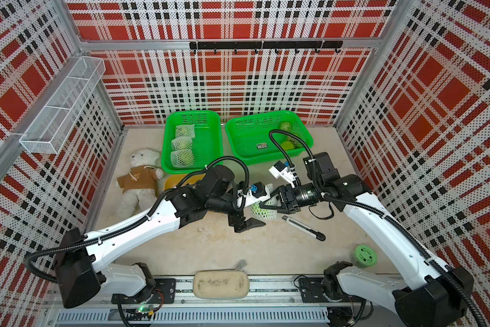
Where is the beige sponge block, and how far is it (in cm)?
(210, 284), 72.5 cm
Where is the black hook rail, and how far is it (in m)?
(235, 45), 0.895 m
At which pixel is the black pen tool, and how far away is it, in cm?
(318, 234), 85.9 cm
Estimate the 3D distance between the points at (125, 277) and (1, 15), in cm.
74.7
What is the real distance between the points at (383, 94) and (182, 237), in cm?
98.0
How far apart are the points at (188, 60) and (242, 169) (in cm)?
63.4
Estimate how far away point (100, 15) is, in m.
0.84
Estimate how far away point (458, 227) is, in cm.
64.8
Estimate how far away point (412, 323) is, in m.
0.42
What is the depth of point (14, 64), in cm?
64.0
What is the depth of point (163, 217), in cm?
49.0
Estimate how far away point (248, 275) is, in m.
0.77
